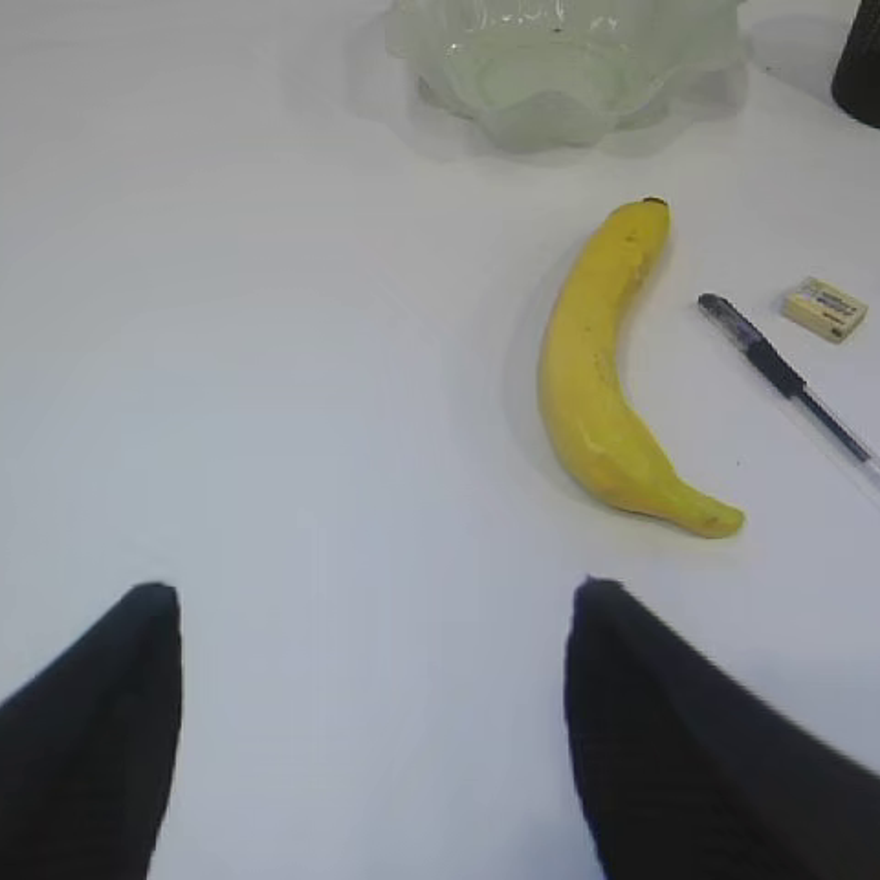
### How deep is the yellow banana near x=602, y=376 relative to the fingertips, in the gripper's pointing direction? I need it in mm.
Around 269 millimeters to go.

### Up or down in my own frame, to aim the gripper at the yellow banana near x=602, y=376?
For pointing at the yellow banana near x=602, y=376, the required vertical shift in the gripper's frame is down.

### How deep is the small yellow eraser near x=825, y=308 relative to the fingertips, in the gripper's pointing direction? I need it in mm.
Around 326 millimeters to go.

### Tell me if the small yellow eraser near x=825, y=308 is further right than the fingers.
yes

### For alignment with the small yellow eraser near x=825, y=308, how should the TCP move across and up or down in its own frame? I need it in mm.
Shift 221 millimeters to the right and 39 millimeters down.

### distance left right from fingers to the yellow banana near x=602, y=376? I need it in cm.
It comes to 10.2 centimeters to the right.

